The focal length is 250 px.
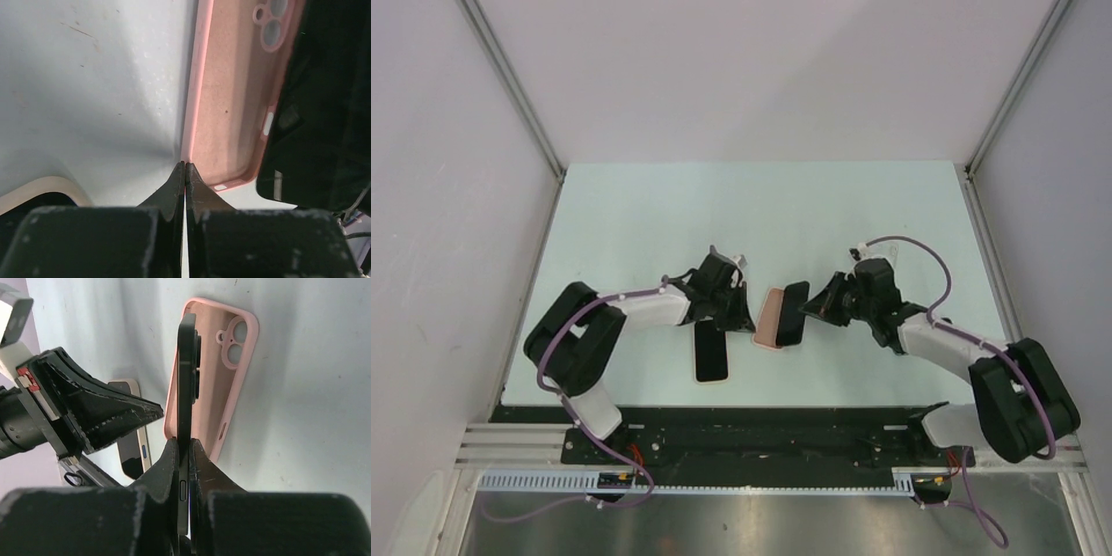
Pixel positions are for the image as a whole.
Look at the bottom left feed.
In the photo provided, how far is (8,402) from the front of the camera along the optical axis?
0.715 ft

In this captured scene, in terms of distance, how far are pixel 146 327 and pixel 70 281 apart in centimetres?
22.8

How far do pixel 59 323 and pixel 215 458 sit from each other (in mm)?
438

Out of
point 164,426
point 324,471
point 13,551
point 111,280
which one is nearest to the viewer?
point 13,551

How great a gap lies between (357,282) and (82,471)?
608 millimetres

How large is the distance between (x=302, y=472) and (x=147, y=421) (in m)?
0.155

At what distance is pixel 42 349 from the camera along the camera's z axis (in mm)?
623

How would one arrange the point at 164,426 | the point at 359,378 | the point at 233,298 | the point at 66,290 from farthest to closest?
the point at 66,290, the point at 164,426, the point at 233,298, the point at 359,378

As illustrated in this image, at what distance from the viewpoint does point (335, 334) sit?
5.58 inches

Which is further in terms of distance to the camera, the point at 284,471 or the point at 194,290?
the point at 194,290

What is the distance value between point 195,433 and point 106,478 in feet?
1.086

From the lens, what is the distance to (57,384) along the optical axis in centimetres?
21.7

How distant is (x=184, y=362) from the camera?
112 mm

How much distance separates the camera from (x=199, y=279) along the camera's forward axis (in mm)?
207

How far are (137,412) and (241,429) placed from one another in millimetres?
107

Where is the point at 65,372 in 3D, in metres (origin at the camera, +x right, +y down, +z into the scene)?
(-0.106, -0.039, 0.217)

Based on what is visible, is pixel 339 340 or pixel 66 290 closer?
pixel 339 340

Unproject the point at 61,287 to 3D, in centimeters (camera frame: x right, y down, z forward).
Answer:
(-22.2, -23.2, 43.9)

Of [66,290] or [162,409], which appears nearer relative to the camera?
[162,409]

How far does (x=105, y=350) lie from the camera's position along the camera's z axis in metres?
0.367

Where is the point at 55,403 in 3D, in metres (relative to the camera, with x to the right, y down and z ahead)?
(-0.111, -0.012, 0.211)

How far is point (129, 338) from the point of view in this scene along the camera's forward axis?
1.018 ft

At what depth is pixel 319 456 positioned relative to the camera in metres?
0.165
